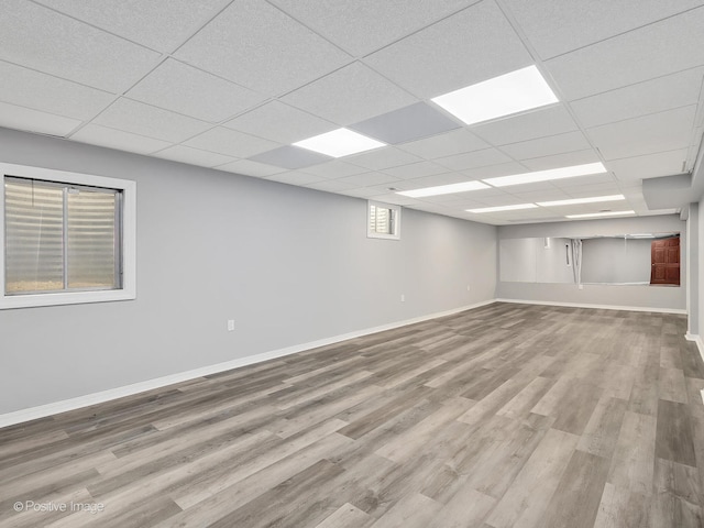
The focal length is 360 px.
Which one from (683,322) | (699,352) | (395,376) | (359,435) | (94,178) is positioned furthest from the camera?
(683,322)

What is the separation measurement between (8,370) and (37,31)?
8.77 feet

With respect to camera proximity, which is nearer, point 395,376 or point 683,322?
point 395,376

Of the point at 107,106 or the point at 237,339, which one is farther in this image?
the point at 237,339

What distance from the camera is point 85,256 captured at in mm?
3395

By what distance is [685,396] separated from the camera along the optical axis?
138 inches

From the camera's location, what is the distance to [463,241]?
919 cm

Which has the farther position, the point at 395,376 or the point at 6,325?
the point at 395,376

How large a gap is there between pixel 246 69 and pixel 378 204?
182 inches

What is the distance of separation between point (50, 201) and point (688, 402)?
6.12 meters

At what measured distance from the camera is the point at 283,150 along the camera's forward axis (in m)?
3.46

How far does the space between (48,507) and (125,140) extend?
272 centimetres

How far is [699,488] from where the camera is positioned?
2084mm

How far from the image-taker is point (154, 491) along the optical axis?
209 cm

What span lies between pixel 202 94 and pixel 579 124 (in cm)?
275

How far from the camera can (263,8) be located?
1522mm

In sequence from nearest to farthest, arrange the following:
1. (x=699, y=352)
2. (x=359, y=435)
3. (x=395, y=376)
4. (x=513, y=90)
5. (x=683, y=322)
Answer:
(x=513, y=90)
(x=359, y=435)
(x=395, y=376)
(x=699, y=352)
(x=683, y=322)

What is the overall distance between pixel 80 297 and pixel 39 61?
82.8 inches

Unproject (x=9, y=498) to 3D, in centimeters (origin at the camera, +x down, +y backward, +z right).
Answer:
(133, -203, -194)

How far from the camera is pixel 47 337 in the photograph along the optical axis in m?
3.10

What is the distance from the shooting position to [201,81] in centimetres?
213

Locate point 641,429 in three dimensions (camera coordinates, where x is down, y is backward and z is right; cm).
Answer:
(131, -285, 230)

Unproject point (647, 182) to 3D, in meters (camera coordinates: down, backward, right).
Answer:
(-1.05, -4.58, 3.77)
